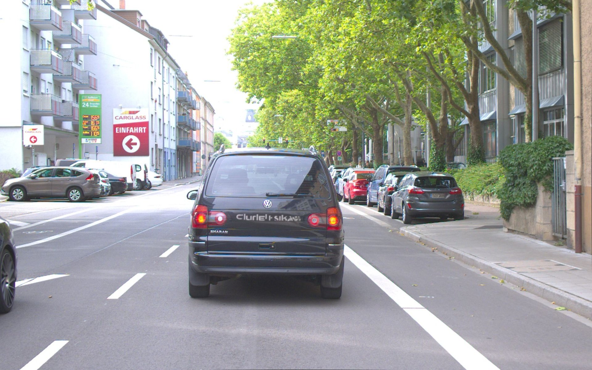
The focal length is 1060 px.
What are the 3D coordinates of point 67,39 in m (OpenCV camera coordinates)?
(-16.01, -9.91, 74.52)

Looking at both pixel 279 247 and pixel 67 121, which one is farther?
pixel 67 121

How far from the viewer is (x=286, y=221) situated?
1090 cm

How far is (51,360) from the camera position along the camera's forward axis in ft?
26.7

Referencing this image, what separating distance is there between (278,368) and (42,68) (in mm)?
61396

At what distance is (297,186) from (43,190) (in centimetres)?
3945

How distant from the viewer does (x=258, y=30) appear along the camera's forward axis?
215ft

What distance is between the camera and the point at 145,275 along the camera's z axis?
572 inches

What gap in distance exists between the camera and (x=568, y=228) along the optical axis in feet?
62.9

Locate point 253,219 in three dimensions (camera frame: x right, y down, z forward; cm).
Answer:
(-42, 39, 1094)

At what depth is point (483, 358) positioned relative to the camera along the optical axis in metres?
8.42

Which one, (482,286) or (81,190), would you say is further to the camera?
(81,190)

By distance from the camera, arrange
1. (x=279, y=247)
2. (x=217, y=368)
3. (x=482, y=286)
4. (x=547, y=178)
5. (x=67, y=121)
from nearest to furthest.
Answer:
(x=217, y=368) < (x=279, y=247) < (x=482, y=286) < (x=547, y=178) < (x=67, y=121)

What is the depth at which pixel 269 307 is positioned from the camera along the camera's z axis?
11.3 meters

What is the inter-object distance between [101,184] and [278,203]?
1526 inches

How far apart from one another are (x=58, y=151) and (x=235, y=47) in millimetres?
21378

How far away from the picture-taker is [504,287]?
45.4 ft

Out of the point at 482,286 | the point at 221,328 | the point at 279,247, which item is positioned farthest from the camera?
the point at 482,286

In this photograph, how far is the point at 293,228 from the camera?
429 inches

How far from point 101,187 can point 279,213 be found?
38932mm

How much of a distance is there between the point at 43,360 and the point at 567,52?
40.4 metres

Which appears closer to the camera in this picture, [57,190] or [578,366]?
[578,366]

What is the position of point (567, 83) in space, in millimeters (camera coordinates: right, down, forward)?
(11936, -4233, 46056)
